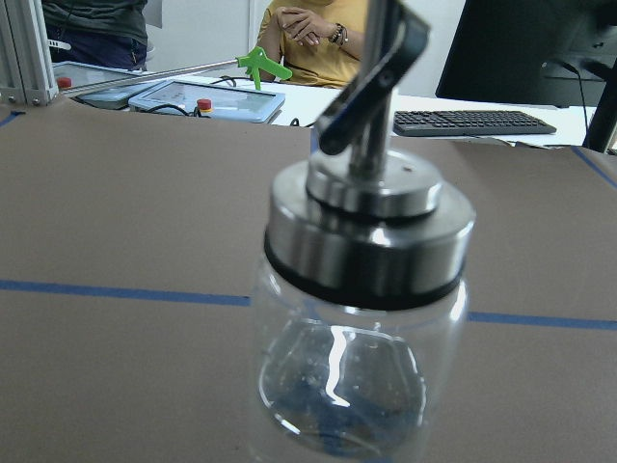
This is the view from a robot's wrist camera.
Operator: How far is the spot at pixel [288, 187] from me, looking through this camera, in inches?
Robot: Around 4.3 inches
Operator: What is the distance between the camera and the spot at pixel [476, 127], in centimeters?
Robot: Around 104.6 centimeters
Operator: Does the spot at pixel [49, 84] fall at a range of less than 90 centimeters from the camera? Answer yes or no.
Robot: Yes
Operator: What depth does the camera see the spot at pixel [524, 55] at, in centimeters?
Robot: Around 74.0 centimeters
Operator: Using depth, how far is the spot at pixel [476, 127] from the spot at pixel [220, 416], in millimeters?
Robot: Around 979 millimeters
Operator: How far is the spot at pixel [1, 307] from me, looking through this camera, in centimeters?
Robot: Around 29.4 centimeters
